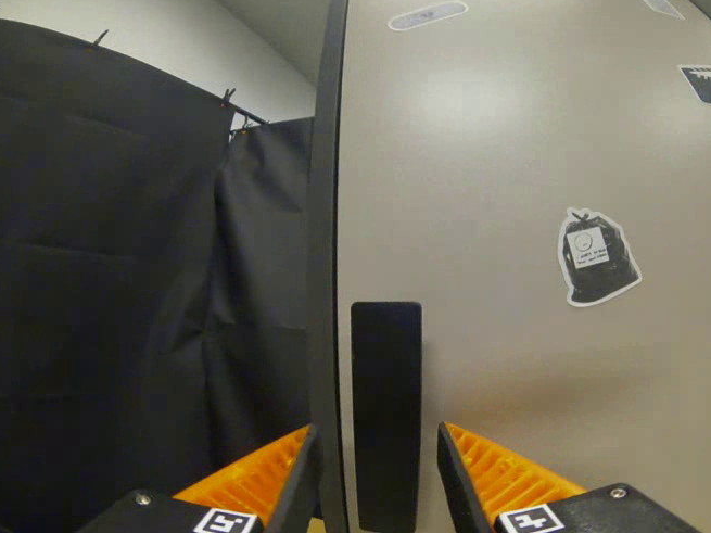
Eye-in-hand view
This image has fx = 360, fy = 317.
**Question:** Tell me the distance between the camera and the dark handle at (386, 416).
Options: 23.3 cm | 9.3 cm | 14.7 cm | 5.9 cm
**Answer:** 14.7 cm

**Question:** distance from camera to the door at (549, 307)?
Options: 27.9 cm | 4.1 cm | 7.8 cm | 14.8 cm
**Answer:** 14.8 cm

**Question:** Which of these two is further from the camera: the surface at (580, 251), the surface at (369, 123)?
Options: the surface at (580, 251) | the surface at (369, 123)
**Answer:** the surface at (369, 123)

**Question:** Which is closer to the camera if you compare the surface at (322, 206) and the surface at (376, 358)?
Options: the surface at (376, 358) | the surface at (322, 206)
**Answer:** the surface at (376, 358)

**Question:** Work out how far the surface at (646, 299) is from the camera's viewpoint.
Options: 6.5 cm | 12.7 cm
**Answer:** 12.7 cm

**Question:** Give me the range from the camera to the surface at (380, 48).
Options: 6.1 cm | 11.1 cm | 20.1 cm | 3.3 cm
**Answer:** 20.1 cm

